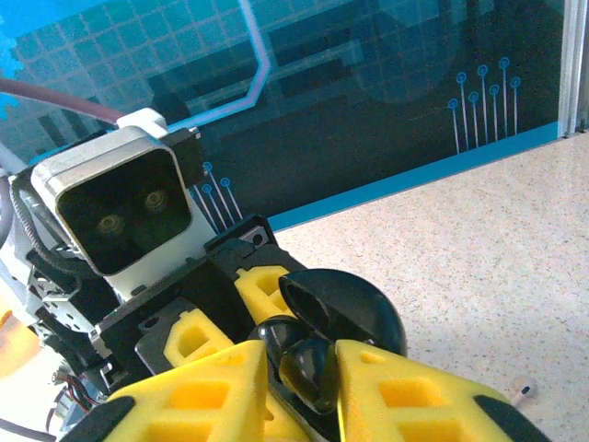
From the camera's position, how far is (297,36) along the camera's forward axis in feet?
1.839

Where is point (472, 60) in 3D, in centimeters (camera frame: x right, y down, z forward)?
(29.8, -27.7, 60.1)

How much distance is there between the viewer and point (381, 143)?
659 mm

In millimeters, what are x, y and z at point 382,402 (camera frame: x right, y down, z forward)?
(15, 30, 61)

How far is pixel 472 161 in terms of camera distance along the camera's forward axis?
2.152 ft

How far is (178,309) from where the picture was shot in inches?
5.48

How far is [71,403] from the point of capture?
442mm

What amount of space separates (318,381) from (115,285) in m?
0.110

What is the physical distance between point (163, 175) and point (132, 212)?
17mm

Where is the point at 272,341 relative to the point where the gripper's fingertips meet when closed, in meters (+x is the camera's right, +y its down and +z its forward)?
(-0.008, 0.000, 0.014)

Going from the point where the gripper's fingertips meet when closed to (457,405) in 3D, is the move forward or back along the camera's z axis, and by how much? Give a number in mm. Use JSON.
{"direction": "back", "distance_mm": 33}

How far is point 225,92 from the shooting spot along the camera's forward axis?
592mm

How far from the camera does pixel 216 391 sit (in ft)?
0.232

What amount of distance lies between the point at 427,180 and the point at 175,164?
1.944 ft

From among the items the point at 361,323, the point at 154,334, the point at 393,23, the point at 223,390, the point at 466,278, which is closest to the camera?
the point at 223,390

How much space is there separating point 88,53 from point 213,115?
0.665 feet

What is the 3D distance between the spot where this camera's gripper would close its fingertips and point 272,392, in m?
0.021

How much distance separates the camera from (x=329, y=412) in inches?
3.72

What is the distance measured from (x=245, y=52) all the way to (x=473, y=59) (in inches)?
14.98

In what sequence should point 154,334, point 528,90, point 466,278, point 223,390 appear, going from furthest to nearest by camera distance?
1. point 528,90
2. point 466,278
3. point 154,334
4. point 223,390

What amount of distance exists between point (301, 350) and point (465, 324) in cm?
33.3

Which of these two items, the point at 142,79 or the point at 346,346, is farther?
the point at 142,79

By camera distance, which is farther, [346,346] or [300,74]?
[300,74]

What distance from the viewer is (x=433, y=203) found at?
0.556 m

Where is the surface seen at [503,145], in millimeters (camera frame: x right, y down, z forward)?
(391, -150, 671)

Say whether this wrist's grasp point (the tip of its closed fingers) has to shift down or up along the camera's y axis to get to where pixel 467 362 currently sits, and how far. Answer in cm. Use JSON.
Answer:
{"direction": "down", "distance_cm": 9.3}

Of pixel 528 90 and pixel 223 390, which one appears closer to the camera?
pixel 223 390
